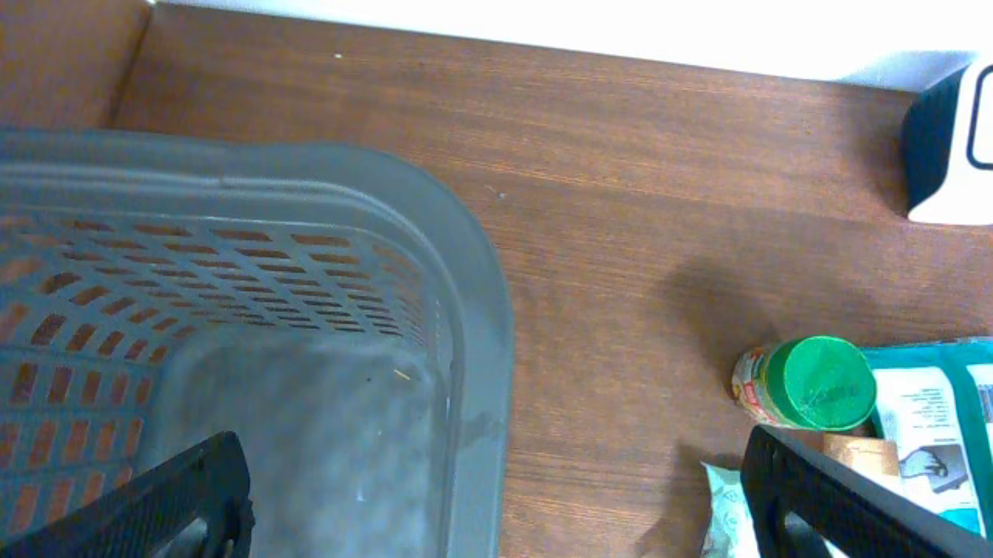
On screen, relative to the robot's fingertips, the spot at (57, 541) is lower.
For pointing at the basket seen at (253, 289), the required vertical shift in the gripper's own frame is down.
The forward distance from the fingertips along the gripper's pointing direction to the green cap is 0.219 m.
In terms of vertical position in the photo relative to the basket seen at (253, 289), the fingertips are further down.
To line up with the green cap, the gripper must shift right.
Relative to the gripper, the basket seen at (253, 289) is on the left.
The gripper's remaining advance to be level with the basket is 0.195 m.
